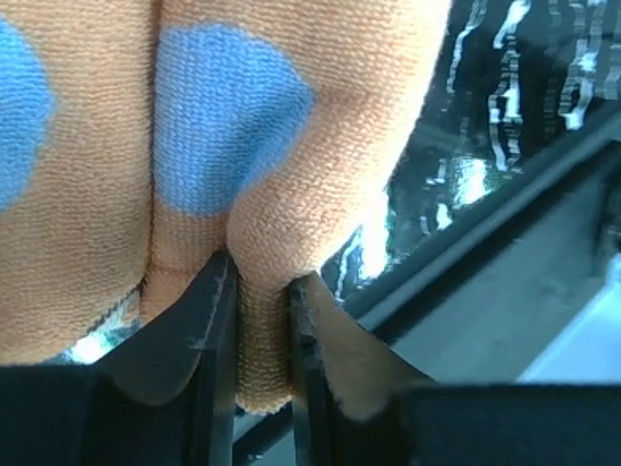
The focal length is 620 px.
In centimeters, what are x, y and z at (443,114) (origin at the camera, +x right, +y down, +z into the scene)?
(5.0, -4.5, 23.2)

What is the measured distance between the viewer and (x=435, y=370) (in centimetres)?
31.0

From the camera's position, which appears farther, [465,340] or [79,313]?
[465,340]

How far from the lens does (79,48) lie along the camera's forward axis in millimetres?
112

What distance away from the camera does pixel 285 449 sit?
24.7cm

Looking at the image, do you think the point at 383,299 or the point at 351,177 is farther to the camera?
the point at 383,299

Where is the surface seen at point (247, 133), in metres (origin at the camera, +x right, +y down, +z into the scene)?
(-0.013, -0.020, 0.122)

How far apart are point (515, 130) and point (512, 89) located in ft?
0.076

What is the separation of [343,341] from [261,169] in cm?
4.1

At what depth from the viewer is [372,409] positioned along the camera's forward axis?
43 mm

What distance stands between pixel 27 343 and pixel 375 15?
0.097 m

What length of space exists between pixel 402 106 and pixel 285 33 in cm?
2.6

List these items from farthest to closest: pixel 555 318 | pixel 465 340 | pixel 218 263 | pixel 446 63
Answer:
pixel 555 318 > pixel 465 340 > pixel 446 63 > pixel 218 263

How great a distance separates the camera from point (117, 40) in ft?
0.383

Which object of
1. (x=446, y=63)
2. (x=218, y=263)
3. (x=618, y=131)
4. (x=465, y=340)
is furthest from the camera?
(x=618, y=131)

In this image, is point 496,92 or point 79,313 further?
point 496,92

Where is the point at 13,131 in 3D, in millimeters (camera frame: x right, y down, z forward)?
(-56, -19, 111)

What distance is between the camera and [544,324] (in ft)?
1.279

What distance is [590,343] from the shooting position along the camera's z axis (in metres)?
0.478

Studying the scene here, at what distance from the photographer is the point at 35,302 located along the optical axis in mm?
126

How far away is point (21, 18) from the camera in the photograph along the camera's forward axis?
10.4 cm

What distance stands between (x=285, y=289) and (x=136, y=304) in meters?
0.046
